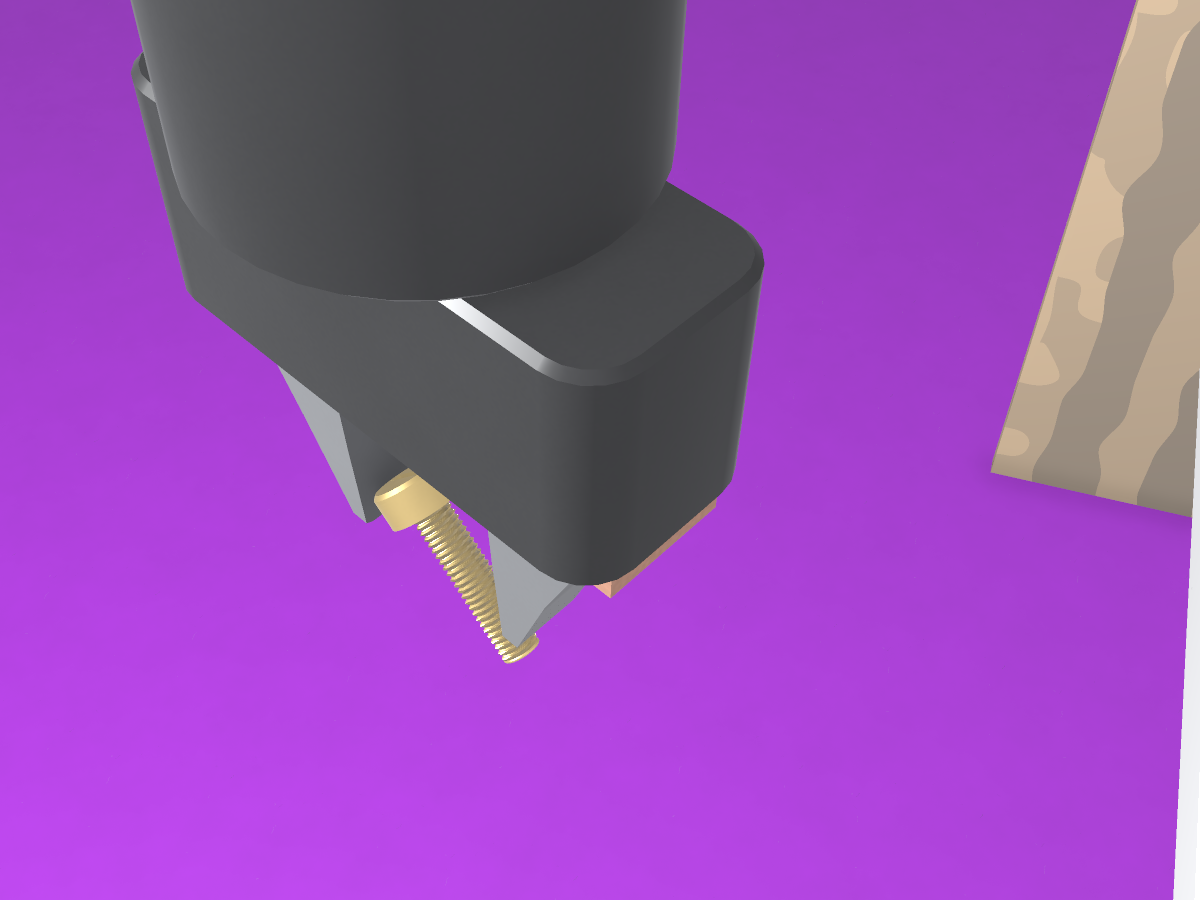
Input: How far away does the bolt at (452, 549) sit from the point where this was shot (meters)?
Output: 0.26
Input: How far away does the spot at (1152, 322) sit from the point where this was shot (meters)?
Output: 1.51
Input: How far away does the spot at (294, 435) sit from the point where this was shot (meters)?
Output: 1.77
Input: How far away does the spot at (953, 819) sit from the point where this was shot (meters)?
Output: 1.44
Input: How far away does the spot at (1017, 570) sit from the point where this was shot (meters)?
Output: 1.64
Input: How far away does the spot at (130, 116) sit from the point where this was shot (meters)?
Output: 2.21
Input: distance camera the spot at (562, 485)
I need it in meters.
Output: 0.19
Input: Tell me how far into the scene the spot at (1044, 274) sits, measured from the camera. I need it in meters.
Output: 1.97
